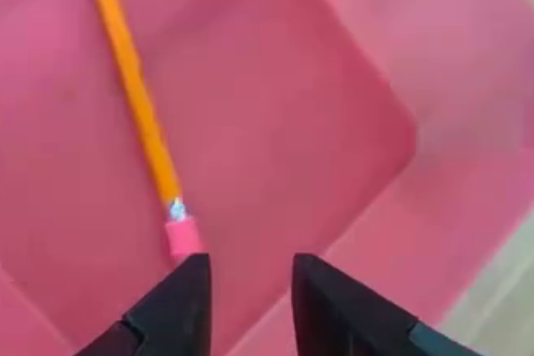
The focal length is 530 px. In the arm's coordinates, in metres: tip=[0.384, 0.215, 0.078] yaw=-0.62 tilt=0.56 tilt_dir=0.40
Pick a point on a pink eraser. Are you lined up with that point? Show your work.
Pink eraser: at (182, 230)
Going straight down, the gripper lands at: (165, 269)
Offset right in the image ≈ 0.004 m
Offset up in the image ≈ 0.014 m
Image right, in the arm's axes = (cos(yaw), sin(yaw)) = (cos(-0.62), sin(-0.62)) = (0.814, -0.581)
Image up, in the arm's axes = (-sin(yaw), cos(yaw)) = (0.581, 0.814)
Move = offset right × image right + offset up × image up = 0.004 × (0.814, -0.581) + 0.014 × (0.581, 0.814) = (0.011, 0.009) m
Goal = tip + move = (0.384, 0.215) + (0.011, 0.009) = (0.395, 0.224) m
Length of the move = √(0.011² + 0.009²) = 0.014 m
Lined up (within 0.02 m)? 0.014 < 0.02, so yes
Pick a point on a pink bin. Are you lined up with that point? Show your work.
Pink bin: at (361, 78)
Going straight down, the gripper lands at: (165, 269)
Offset right in the image ≈ 0.084 m
Offset up in the image ≈ 0.081 m
Image right, in the arm's axes = (cos(yaw), sin(yaw)) = (cos(-0.62), sin(-0.62)) = (0.814, -0.581)
Image up, in the arm's axes = (-sin(yaw), cos(yaw)) = (0.581, 0.814)
Move = offset right × image right + offset up × image up = 0.084 × (0.814, -0.581) + 0.081 × (0.581, 0.814) = (0.115, 0.017) m
Goal = tip + move = (0.384, 0.215) + (0.115, 0.017) = (0.499, 0.232) m
Length of the move = √(0.115² + 0.017²) = 0.116 m
Lined up (within 0.02 m)? 0.116 ≥ 0.02, so no
